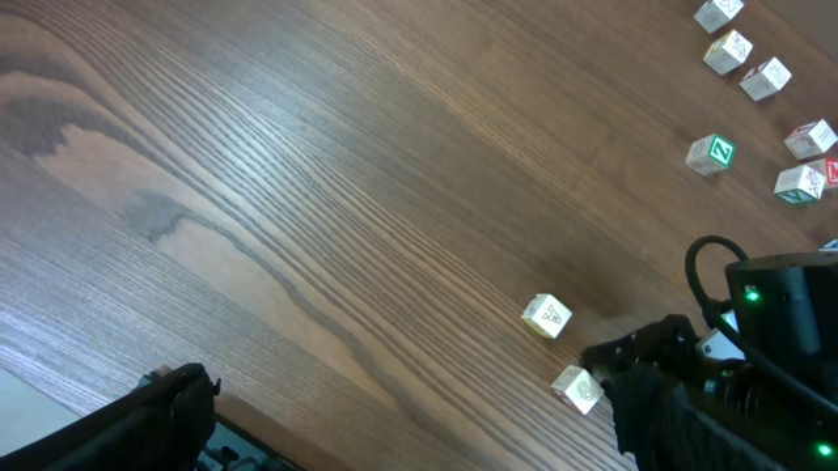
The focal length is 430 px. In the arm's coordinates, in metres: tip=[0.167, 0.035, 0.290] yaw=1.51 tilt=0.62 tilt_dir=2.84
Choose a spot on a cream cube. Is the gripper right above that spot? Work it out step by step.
Cream cube: pixel (545, 315)
Where the gripper would land: (361, 319)
Gap right in the image ≈ 0.167 m
Gap up in the image ≈ 0.005 m
Image right, in the arm's axes = (cos(yaw), sin(yaw)) = (cos(1.51), sin(1.51)) = (0.061, 0.998)
Image up, in the arm's axes = (-sin(yaw), cos(yaw)) = (-0.998, 0.061)
Move = gap right × image right + gap up × image up = 0.167 × (0.061, 0.998) + 0.005 × (-0.998, 0.061) = (0.005, 0.167) m
Target = tip + move = (0.167, 0.035) + (0.005, 0.167) = (0.172, 0.202) m
Distance to move = √(0.005² + 0.167²) = 0.167 m
Lined up (within 0.02 m)? 0.167 ≥ 0.02, so no
